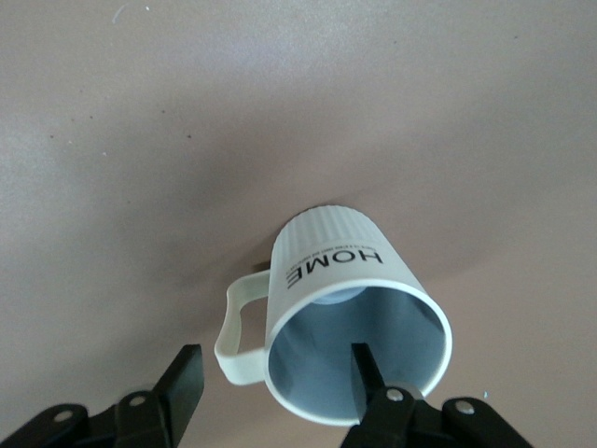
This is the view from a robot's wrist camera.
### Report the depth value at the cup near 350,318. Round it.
The camera is 23 cm from the cup near 350,318.

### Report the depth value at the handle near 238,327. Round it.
The camera is 21 cm from the handle near 238,327.

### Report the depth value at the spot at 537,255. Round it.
The camera is 26 cm from the spot at 537,255.

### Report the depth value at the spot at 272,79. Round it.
The camera is 20 cm from the spot at 272,79.

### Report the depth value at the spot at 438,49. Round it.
The camera is 20 cm from the spot at 438,49.

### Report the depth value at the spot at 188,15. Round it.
The camera is 19 cm from the spot at 188,15.

